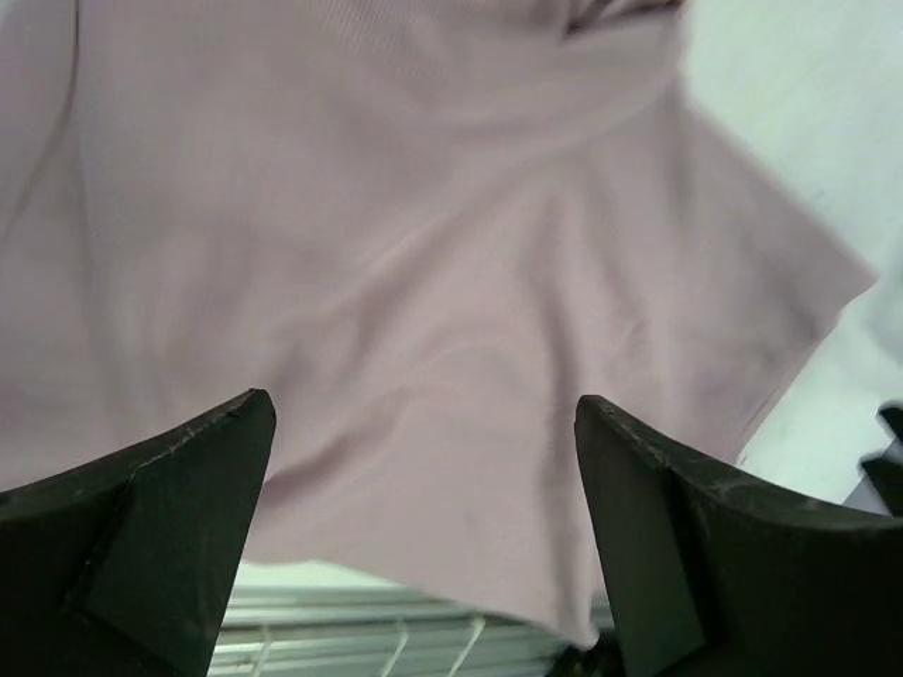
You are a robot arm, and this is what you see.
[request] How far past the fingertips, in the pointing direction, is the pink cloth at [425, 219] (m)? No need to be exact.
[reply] 0.11 m or so.
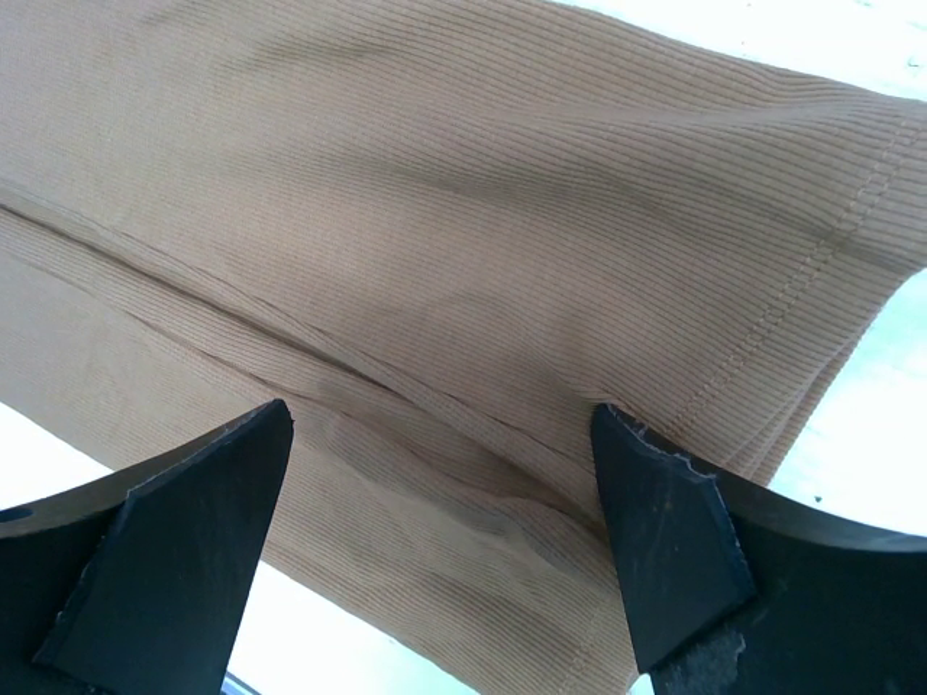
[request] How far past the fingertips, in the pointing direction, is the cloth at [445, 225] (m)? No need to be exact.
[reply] 0.04 m or so.
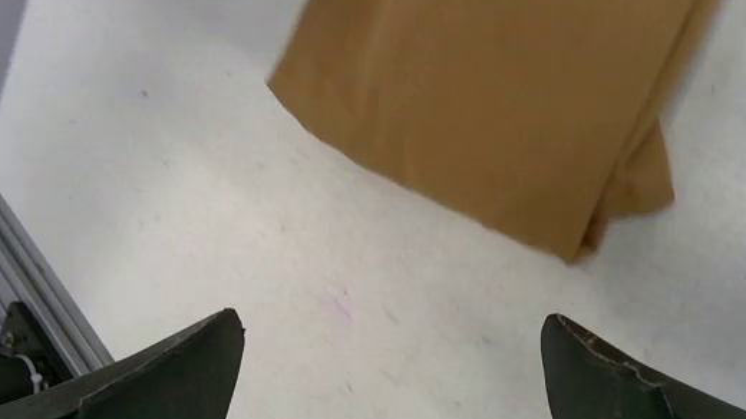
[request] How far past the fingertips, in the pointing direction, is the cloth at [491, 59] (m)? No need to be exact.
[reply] 0.15 m or so.
